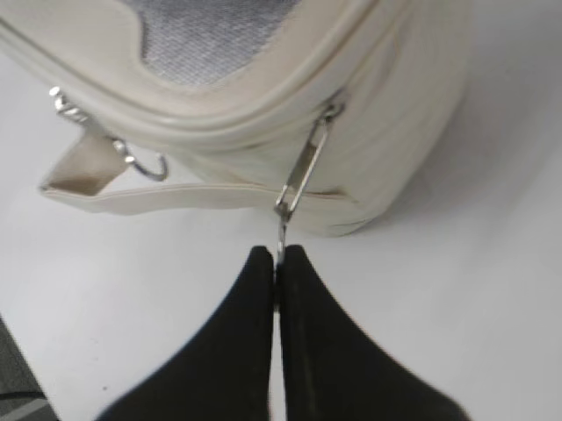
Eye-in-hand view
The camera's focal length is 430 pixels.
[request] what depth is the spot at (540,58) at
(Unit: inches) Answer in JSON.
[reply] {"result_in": 8.9}
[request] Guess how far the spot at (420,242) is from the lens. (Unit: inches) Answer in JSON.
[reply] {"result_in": 8.9}
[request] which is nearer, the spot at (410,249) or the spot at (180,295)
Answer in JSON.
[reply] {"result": "spot at (410,249)"}
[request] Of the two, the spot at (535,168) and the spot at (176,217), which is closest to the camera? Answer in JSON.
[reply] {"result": "spot at (535,168)"}
